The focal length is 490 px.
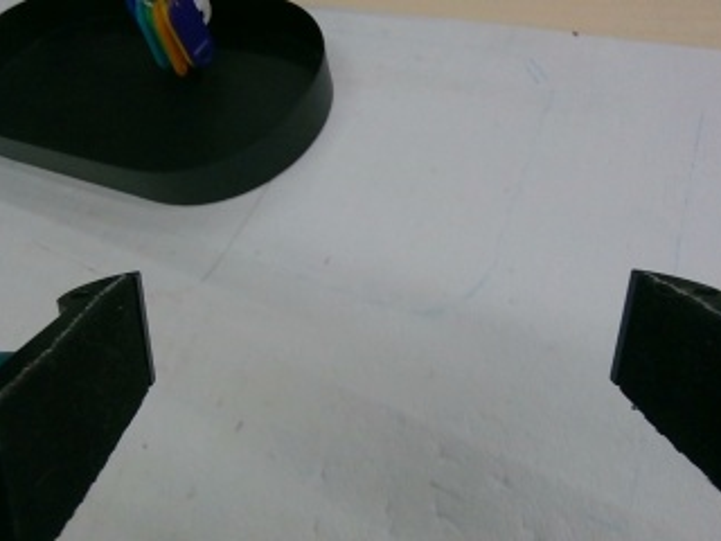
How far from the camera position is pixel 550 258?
0.23 metres

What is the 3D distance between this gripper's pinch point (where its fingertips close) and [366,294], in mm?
123

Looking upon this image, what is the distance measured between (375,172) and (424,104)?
56 mm

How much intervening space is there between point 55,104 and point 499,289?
1.109 ft

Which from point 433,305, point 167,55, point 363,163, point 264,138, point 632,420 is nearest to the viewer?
point 632,420

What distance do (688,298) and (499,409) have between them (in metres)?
0.13

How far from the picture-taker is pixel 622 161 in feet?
0.83

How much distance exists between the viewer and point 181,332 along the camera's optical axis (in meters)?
0.24

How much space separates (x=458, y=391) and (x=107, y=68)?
34.2cm

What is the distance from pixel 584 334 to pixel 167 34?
289mm

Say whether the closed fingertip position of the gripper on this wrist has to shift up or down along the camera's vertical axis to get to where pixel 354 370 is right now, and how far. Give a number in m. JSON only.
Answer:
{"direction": "down", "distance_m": 0.038}

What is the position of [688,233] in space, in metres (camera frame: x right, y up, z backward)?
(0.147, 0.017, -0.229)

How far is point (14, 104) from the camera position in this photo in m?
0.35

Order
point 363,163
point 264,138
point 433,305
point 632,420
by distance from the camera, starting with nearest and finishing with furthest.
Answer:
point 632,420 < point 433,305 < point 264,138 < point 363,163

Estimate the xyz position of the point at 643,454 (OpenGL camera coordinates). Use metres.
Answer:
(0.104, -0.068, -0.188)

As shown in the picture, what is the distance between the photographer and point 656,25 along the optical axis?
297 mm

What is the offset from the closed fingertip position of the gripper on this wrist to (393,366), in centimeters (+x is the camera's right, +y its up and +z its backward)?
(1.3, -3.6, -10.4)

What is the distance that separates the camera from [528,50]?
0.30 meters

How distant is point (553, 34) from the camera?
0.999 feet

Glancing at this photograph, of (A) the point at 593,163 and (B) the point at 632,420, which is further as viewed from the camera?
(A) the point at 593,163

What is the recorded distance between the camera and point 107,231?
0.28 m

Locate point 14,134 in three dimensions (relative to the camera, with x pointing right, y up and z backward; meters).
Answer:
(-0.251, 0.099, -0.337)

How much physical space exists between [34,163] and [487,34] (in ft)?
1.00

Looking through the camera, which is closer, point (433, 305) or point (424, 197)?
point (433, 305)

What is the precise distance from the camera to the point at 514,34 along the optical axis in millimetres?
309

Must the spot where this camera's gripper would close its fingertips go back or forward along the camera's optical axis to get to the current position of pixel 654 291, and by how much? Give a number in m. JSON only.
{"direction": "back", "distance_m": 0.025}

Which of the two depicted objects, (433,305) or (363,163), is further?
(363,163)
